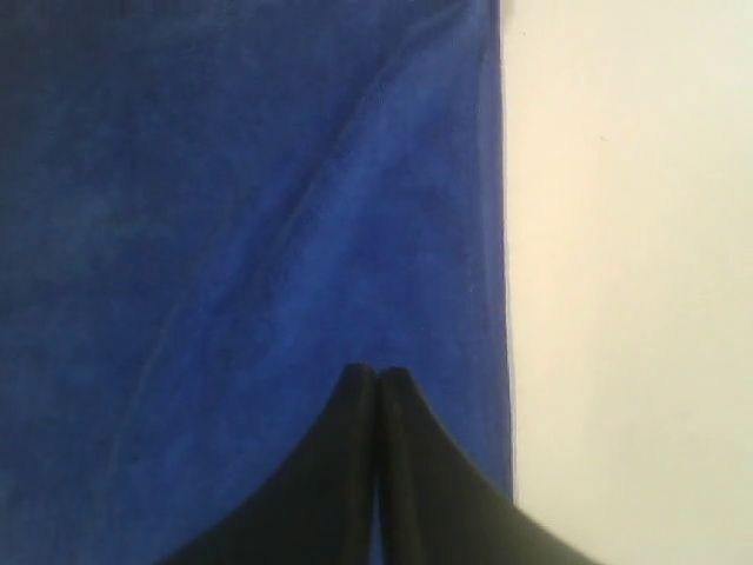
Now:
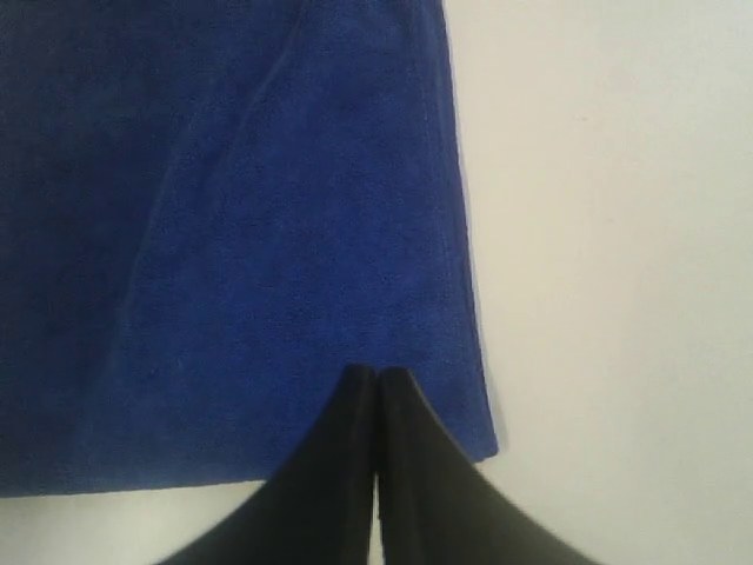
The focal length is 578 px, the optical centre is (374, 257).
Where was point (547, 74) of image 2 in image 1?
[630, 231]
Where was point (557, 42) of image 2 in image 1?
[644, 194]
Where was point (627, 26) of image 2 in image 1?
[728, 185]
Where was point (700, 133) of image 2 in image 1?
out of view
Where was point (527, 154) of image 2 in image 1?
[601, 327]
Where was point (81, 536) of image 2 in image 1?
out of view
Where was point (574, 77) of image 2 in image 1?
[662, 239]
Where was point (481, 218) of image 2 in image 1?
[542, 398]
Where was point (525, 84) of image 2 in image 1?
[603, 239]
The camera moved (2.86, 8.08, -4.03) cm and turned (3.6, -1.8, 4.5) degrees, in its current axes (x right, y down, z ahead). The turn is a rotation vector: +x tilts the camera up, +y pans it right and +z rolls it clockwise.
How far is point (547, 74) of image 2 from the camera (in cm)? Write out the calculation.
Match in image 1: (630, 231)
Lens distortion: small
Without the rotation = (630, 231) rotated by (-3.6, 1.8, -4.5) degrees = (650, 246)
Shift in y = 246 - 74 = 172 px
Pixels from centre = 246 - 257 = -11 px
Depth = (focal length * move down - pixels from centre * move ahead) / shift = (578 * 8.08 - (-11) * (-4.03)) / 172 = (4670.24 - 44.33) / 172 = 4625.91 / 172 = 26.9 cm
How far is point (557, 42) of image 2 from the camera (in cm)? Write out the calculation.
Match in image 1: (644, 194)
Lens distortion: small
Without the rotation = (644, 194) rotated by (-3.6, 1.8, -4.5) degrees = (660, 208)
Shift in y = 208 - 42 = 166 px
Pixels from centre = 208 - 257 = -49 px
Depth = (focal length * move down - pixels from centre * move ahead) / shift = (578 * 8.08 - (-49) * (-4.03)) / 166 = (4670.24 - 197.47) / 166 = 4472.77 / 166 = 26.9 cm
